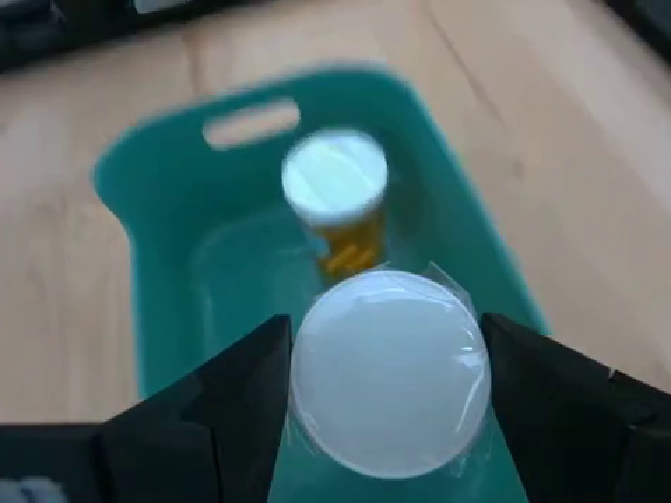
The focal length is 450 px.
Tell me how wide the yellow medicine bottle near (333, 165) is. 0.039 meters or so.
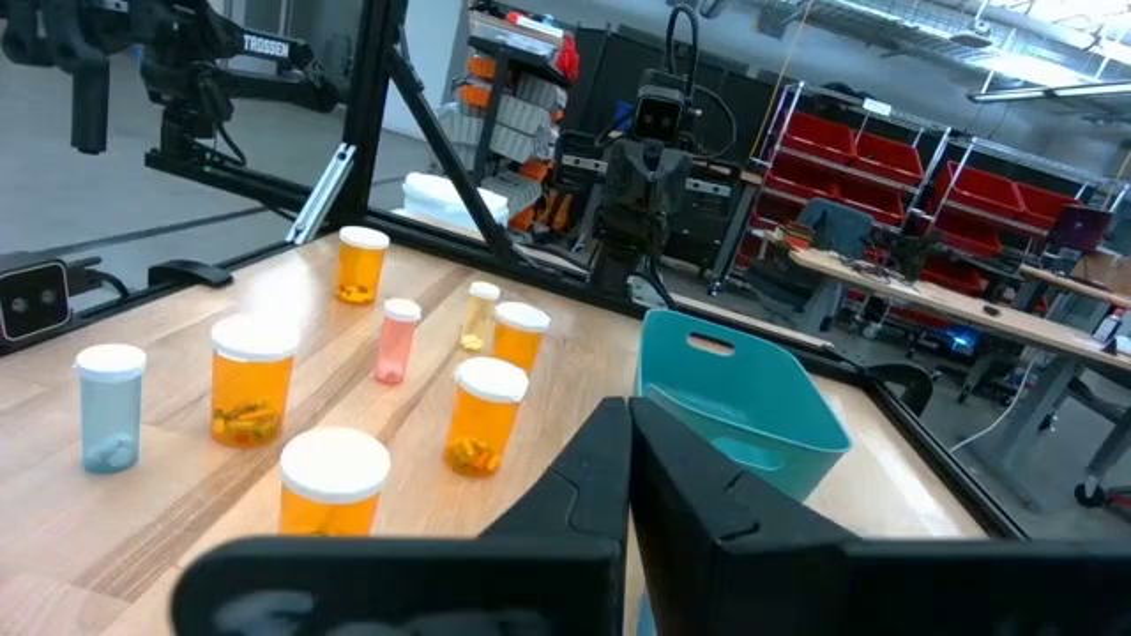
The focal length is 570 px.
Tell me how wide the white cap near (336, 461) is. 0.044 meters or so.
